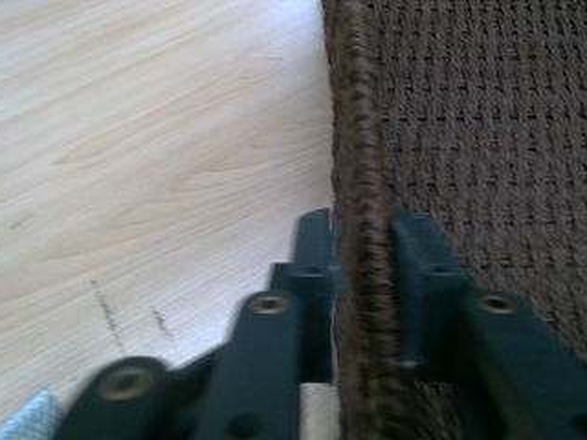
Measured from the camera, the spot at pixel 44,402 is 14.6 centimeters away.
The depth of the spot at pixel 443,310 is 7.7 centimeters.
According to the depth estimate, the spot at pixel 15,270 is 21.4 centimeters from the camera.
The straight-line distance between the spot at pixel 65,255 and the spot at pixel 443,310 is 20.5 centimeters.
